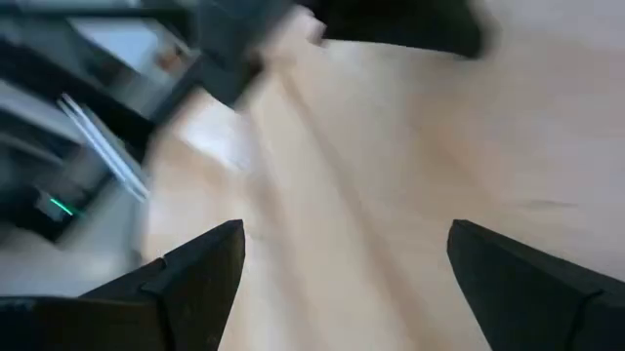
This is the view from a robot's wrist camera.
| point 539,263 depth (from camera) (inches) | 3 |
| point 190,335 distance from viewpoint (inches) | 3 |
| point 527,310 range from camera (inches) | 3 |
| point 521,310 depth (from camera) (inches) | 3 |
| point 159,263 z distance from camera (inches) | 3 |
| point 190,335 → point 521,310 length (inches) | 3 |
